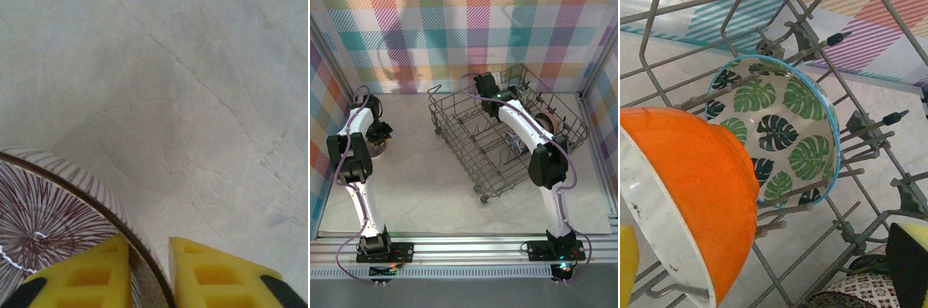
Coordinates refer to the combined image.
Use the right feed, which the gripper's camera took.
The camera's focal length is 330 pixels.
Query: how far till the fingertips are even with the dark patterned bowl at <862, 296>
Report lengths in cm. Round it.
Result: 8 cm
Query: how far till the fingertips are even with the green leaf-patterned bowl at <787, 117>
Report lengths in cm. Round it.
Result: 19 cm
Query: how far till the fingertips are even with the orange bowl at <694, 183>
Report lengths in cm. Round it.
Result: 5 cm
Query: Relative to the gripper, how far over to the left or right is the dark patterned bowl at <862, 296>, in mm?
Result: right 69 mm
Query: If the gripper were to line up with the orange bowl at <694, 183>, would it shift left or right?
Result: left
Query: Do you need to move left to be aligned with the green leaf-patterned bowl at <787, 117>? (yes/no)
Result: no
